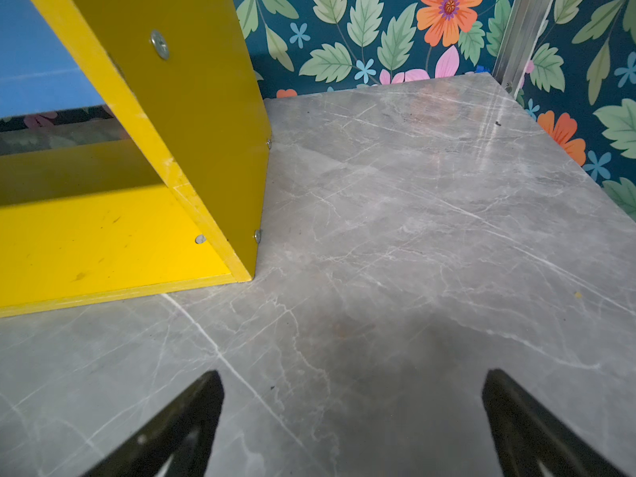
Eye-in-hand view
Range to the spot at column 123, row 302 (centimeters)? About 22.4 centimeters
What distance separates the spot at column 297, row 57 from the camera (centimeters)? About 38.3 centimeters
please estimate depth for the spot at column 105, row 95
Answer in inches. About 4.3 inches
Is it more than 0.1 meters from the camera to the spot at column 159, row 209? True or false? True
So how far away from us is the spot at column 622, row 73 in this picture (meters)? About 0.229 meters
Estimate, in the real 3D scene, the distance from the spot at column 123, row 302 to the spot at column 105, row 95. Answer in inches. About 6.4 inches
